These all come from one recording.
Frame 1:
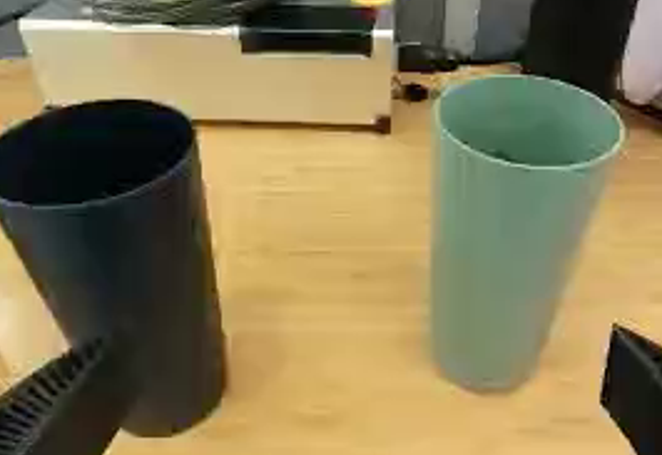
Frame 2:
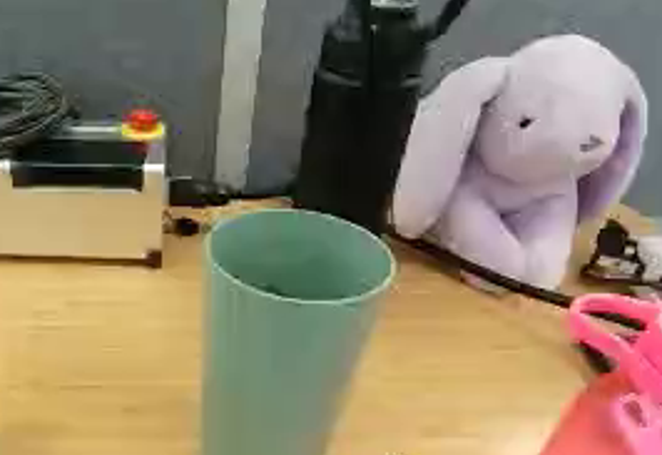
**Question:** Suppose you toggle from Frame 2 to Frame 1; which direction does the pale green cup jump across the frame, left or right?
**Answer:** right

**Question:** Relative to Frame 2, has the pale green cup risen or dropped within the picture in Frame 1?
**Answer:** risen

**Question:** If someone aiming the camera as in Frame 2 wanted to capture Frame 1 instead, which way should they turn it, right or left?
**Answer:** left

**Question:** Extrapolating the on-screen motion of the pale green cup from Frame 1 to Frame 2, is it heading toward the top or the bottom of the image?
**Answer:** the bottom

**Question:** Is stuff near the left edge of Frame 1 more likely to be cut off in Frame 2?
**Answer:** yes

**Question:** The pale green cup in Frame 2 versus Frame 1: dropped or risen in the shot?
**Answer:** dropped

